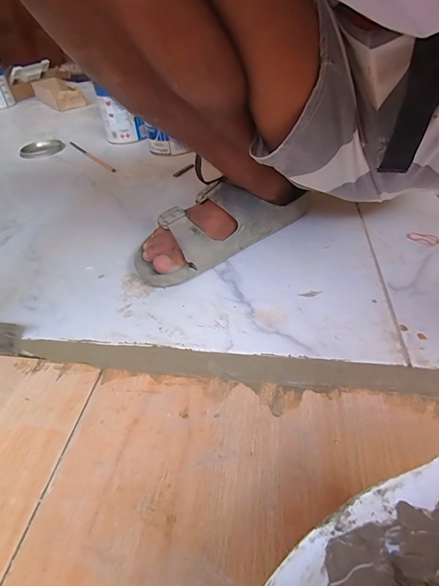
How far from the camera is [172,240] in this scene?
42.7cm

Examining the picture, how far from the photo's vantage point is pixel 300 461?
27.6 centimetres

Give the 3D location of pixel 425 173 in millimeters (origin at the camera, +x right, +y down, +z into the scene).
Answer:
(201, -118, 346)

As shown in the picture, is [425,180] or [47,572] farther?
[425,180]

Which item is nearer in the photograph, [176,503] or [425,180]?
[176,503]

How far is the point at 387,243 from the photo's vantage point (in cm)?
43.4

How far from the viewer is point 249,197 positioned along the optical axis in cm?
41.2

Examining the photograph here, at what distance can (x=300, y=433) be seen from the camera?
0.293 meters

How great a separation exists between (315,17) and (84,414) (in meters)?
0.364

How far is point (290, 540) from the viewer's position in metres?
0.239

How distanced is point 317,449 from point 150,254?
270mm

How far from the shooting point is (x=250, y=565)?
229 millimetres

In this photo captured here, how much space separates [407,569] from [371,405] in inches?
5.38

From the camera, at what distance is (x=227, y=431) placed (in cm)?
29.7

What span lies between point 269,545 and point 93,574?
4.51 inches

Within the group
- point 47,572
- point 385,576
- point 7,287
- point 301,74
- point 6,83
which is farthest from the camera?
point 6,83

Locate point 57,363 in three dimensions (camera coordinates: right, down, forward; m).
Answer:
(-0.166, 0.072, 0.360)

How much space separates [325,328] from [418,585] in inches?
7.67

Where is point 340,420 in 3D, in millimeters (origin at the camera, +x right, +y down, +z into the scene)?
(100, 105, 299)

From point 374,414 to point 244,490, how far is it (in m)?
0.125

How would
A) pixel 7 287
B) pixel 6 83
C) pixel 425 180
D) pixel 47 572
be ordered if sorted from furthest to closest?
1. pixel 6 83
2. pixel 7 287
3. pixel 425 180
4. pixel 47 572

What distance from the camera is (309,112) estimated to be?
0.930 feet

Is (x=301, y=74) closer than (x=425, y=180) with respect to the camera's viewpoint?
Yes
